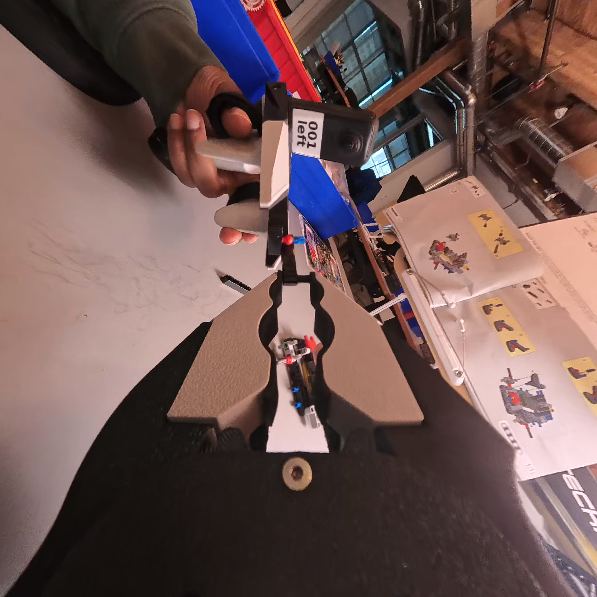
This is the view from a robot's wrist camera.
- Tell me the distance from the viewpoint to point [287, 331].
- 0.328 m
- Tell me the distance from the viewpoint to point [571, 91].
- 2.735 m
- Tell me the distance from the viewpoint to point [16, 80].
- 0.165 m
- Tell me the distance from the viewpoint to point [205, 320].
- 0.218 m
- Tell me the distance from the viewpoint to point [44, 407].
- 0.115 m
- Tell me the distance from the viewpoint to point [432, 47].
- 4.240 m
